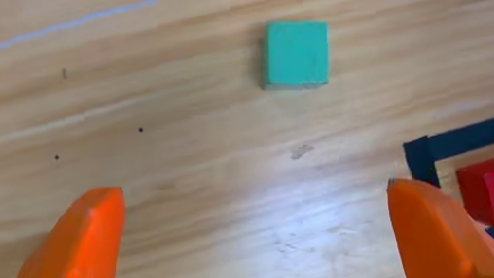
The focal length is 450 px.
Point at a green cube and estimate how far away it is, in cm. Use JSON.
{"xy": [296, 45], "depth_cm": 29.5}
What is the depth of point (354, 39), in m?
0.335
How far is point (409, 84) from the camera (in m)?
0.338
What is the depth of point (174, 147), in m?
0.339
